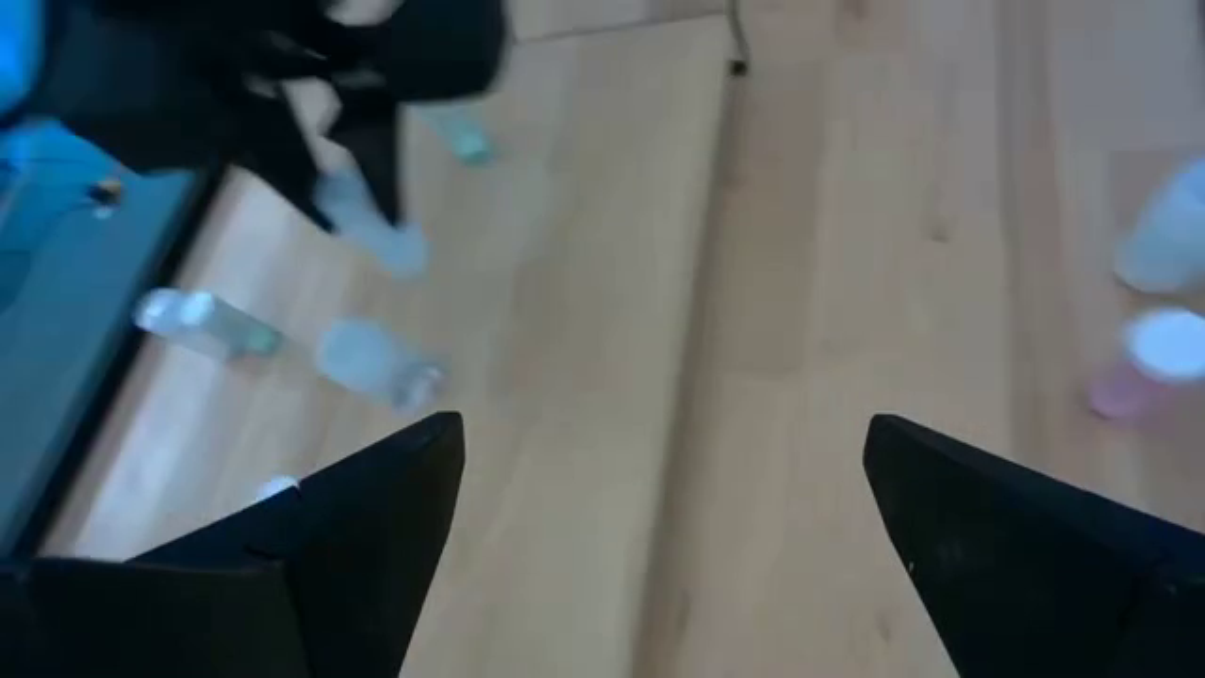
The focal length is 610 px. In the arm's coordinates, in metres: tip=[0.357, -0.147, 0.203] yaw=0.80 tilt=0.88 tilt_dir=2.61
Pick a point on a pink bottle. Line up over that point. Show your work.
Pink bottle: pixel (1160, 364)
Going straight down, the gripper lands at: (752, 591)
Error right in the image ≈ 0.157 m
Error up in the image ≈ 0.063 m
Image right, in the arm's axes = (cos(yaw), sin(yaw)) = (cos(0.80), sin(0.80)) = (0.697, 0.717)
Image up, in the arm's axes = (-sin(yaw), cos(yaw)) = (-0.717, 0.697)
Move = error right × image right + error up × image up = 0.157 × (0.697, 0.717) + 0.063 × (-0.717, 0.697) = (0.064, 0.156) m
Target = tip + move = (0.357, -0.147) + (0.064, 0.156) = (0.421, 0.009) m
Distance to move = √(0.064² + 0.156²) = 0.169 m
Lined up already (within 0.02 m)? 0.169 ≥ 0.02, so no
